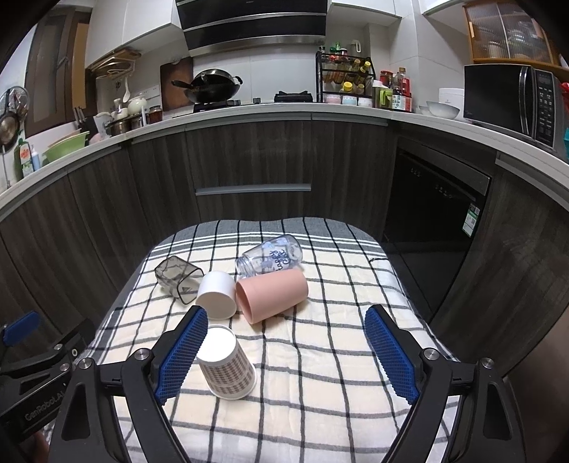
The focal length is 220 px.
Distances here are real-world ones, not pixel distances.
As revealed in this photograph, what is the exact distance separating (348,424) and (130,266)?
4.135 feet

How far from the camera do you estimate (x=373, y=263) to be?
467mm

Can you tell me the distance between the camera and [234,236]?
58.6cm

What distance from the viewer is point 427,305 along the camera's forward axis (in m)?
0.672

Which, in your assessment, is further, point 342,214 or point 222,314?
point 342,214

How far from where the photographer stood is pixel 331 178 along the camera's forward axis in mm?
1050

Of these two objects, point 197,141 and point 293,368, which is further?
point 197,141

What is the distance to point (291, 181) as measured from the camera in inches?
42.06

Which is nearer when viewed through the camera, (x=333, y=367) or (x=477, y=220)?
(x=333, y=367)

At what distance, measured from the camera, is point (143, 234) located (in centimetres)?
116.9

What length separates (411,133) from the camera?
75.3cm

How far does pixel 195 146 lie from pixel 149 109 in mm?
737

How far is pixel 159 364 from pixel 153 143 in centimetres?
120.4

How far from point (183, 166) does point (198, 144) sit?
14.1cm

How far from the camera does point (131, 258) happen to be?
3.421ft

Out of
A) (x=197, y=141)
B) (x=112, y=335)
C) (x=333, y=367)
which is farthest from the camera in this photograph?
(x=197, y=141)

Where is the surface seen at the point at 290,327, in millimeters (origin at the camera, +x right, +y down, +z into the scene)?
(10, 154, 340)

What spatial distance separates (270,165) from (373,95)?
2.542 feet

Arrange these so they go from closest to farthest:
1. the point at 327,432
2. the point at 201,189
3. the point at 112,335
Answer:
the point at 327,432
the point at 112,335
the point at 201,189

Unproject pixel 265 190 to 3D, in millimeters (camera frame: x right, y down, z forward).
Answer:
(-94, -201, 1094)

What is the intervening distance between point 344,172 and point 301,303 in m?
0.810

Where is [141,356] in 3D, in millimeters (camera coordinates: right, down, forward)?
(-56, 47, 64)

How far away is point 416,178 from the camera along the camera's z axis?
769 mm
